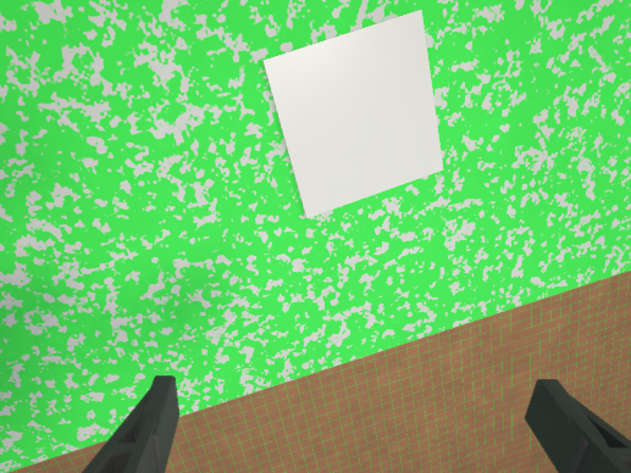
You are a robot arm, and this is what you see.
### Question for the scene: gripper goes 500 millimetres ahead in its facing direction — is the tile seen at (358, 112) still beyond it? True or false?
false

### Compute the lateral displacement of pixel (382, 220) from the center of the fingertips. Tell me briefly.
Best guess: 53 millimetres right.

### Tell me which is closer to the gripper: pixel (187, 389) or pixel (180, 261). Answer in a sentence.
Pixel (180, 261) is nearest.

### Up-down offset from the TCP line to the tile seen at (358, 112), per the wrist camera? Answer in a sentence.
Go 40 millimetres up.

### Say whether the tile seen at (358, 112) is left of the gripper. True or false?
false

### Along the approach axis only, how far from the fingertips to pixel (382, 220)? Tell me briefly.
Close to 217 millimetres.

